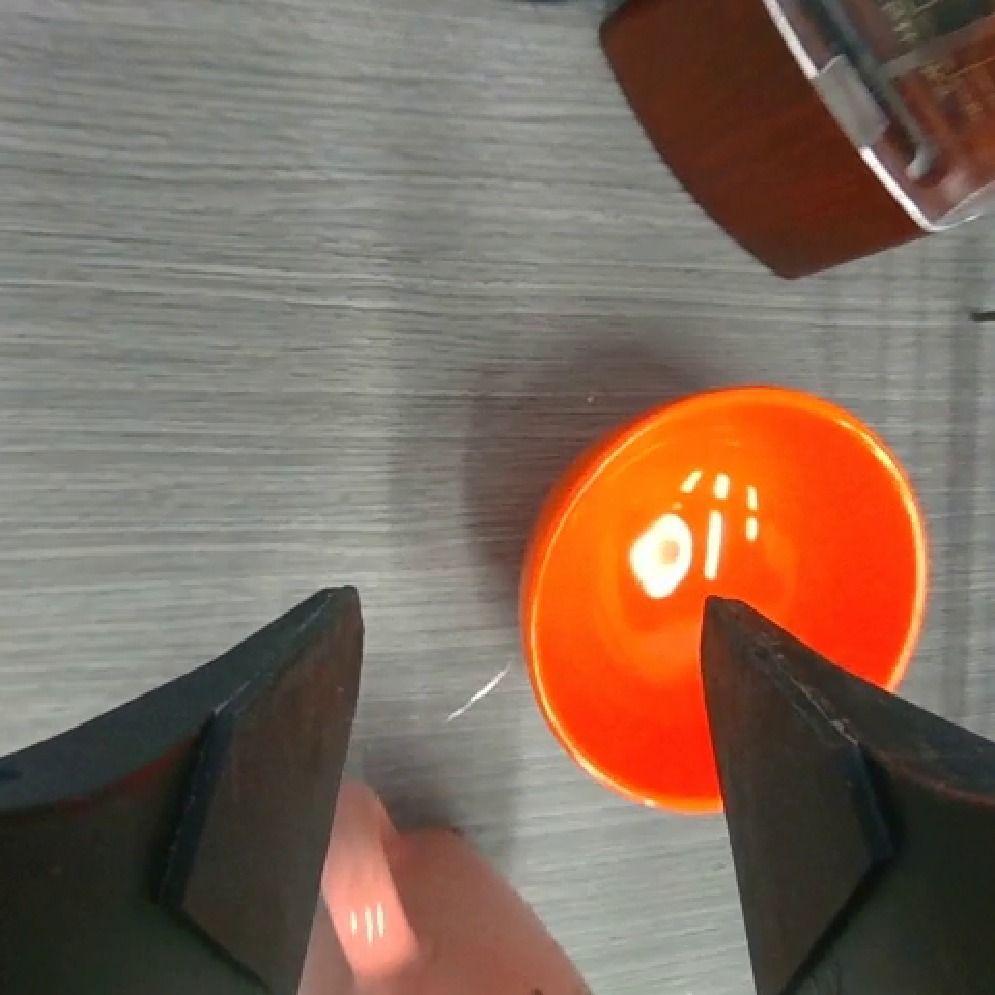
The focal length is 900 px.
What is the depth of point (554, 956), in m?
0.22
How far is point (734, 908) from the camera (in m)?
0.32
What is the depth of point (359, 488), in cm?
25.0
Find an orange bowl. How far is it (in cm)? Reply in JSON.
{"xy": [741, 498], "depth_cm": 24.8}
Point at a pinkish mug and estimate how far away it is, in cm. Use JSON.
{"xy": [423, 927], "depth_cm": 20.2}
